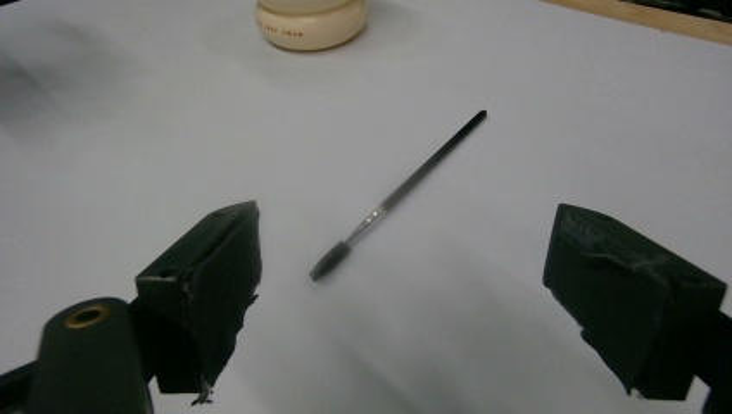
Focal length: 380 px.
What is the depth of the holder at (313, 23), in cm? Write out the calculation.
Actual size: about 9.4 cm
Edge pixels: (258, 25), (365, 25)
Apparent size = 365 - 258 = 107 px
Depth = focal length * actual size / apparent size = 380 * 9.4 / 107 = 33.4 cm
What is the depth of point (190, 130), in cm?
27.2
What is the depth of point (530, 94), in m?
0.28
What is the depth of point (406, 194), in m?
0.22
